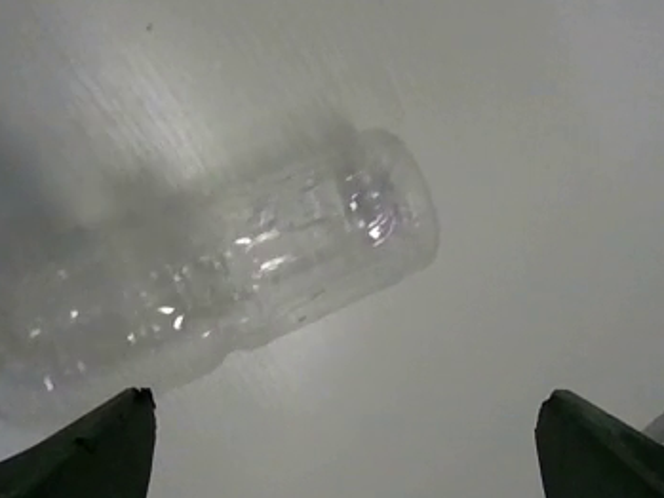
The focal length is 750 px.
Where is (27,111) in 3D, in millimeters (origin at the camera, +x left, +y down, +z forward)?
(114, -52, 289)

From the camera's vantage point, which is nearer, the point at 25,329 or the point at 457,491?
the point at 25,329

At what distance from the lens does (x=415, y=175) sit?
345mm

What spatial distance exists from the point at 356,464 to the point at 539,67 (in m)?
0.209

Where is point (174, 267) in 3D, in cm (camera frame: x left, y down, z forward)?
(6.5, 0.8, 31.4)

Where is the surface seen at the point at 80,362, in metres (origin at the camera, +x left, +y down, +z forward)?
(0.102, 0.046, 0.306)

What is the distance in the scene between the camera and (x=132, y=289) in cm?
30.9

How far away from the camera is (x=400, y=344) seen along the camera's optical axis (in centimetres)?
35.4

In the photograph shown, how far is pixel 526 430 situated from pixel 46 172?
0.263 metres

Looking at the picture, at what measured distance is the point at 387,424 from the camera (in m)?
0.357

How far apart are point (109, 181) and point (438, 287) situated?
15.6cm

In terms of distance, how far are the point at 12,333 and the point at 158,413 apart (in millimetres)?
68

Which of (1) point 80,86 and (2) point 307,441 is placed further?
(2) point 307,441

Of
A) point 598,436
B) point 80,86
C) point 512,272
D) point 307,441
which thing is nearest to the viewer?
point 598,436

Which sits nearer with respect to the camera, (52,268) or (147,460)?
(147,460)

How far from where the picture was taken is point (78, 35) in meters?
0.292

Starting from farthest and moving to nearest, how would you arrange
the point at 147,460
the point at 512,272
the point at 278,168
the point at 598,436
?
the point at 512,272 → the point at 278,168 → the point at 147,460 → the point at 598,436

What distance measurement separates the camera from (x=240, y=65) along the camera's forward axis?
31.3cm

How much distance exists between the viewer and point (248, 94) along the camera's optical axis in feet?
1.036

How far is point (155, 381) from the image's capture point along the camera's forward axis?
1.042ft

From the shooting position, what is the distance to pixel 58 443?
0.380 feet

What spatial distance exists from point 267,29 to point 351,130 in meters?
0.054

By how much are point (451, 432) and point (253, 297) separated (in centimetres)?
12.6
